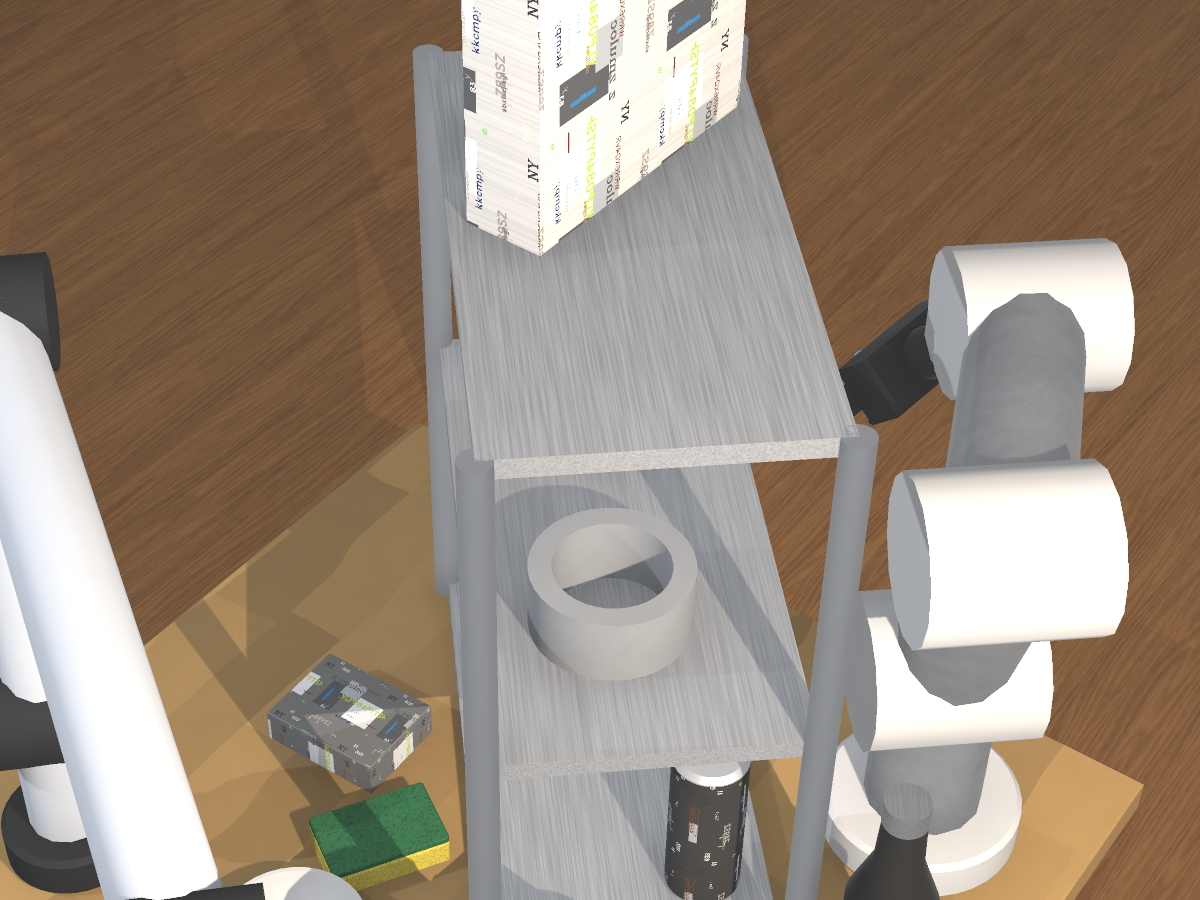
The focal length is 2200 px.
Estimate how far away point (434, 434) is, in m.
1.658
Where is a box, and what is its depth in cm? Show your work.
Position in the image: (350, 722)
Edges: (292, 690), (409, 754)
Size in the image = sqrt((409 - 292)^2 + (754 - 690)^2) = 133 px
True size: about 10.2 cm
Distance = focal length * true size / size in the image = 2200 * 10.2 / 133 = 168.7 cm
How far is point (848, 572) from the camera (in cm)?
121.7
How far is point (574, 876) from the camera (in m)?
1.543
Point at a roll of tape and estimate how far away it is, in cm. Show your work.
Position in the image: (607, 630)
Edges: (527, 594), (695, 594)
Size in the image = 695 - 527 = 168 px
True size: about 10.3 cm
Distance = focal length * true size / size in the image = 2200 * 10.3 / 168 = 134.9 cm
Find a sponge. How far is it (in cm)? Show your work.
Position in the image: (380, 837)
Edges: (319, 859), (440, 818)
Size in the image = sqrt((440 - 319)^2 + (859 - 818)^2) = 128 px
True size: about 9.0 cm
Distance = focal length * true size / size in the image = 2200 * 9.0 / 128 = 154.7 cm
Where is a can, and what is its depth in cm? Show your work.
Position in the image: (706, 829)
Edges: (667, 827), (743, 832)
Size in the image = sqrt((743 - 667)^2 + (832 - 827)^2) = 76 px
True size: about 5.2 cm
Distance = focal length * true size / size in the image = 2200 * 5.2 / 76 = 150.5 cm
